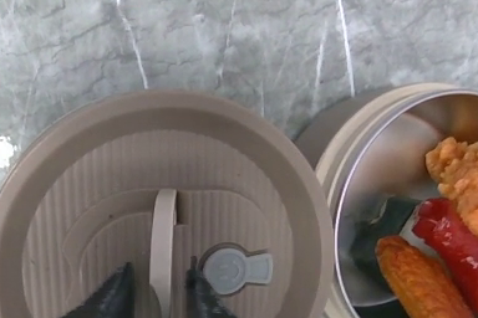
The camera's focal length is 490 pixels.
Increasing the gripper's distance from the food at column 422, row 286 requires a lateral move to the left.
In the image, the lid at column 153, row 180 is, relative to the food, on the left.
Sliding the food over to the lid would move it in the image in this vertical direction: up.
